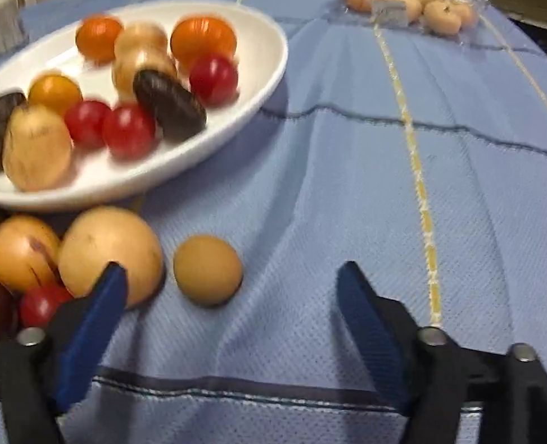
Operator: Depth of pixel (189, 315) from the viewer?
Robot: roughly 138 mm
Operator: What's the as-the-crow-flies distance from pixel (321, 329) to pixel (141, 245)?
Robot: roughly 80 mm
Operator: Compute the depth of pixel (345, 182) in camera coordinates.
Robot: roughly 179 mm
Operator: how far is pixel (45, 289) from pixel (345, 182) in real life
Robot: roughly 153 mm
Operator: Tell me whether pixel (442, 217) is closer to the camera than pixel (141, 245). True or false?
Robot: false
